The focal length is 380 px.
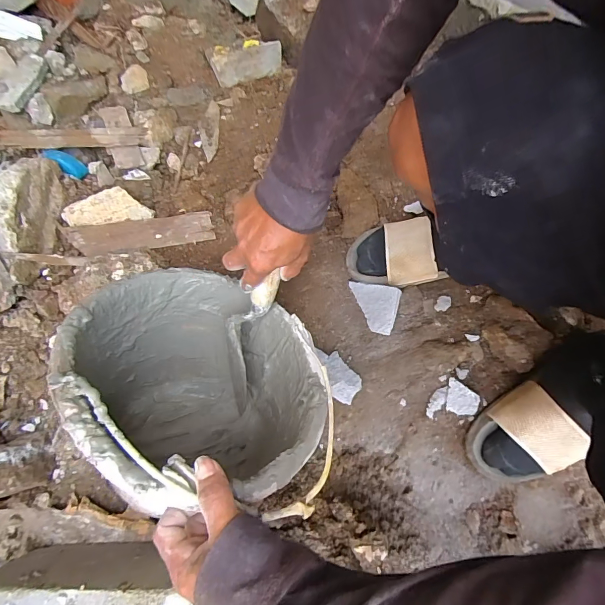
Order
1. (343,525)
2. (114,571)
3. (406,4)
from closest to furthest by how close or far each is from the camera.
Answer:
(406,4) < (114,571) < (343,525)

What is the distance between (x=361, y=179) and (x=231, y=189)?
22.4 centimetres

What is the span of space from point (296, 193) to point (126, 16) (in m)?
0.656

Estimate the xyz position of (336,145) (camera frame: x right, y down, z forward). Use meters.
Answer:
(0.028, -0.128, 0.306)

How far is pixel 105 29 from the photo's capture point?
2.241ft

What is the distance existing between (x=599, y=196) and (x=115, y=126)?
670 mm

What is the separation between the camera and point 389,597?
0.718 ft

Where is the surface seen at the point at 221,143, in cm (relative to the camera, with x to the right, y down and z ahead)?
(-14.6, -28.6, 67.7)

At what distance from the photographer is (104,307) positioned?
42.1 centimetres

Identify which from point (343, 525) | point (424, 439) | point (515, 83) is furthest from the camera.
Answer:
point (424, 439)

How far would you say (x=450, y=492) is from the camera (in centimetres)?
51.5

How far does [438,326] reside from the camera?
58.9cm

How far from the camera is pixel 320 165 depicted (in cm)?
31.2

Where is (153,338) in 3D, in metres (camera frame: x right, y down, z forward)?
(-0.199, 0.049, 0.503)

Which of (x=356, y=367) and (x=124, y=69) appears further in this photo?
(x=124, y=69)

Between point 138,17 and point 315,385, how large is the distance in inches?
30.03

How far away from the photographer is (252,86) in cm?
72.1

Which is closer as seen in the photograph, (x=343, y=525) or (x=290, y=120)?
(x=290, y=120)

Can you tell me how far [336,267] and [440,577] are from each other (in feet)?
1.520

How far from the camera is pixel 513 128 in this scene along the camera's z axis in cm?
20.5

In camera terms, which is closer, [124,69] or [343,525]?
[343,525]

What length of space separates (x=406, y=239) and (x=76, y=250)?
1.641 feet

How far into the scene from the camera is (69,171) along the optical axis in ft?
1.948
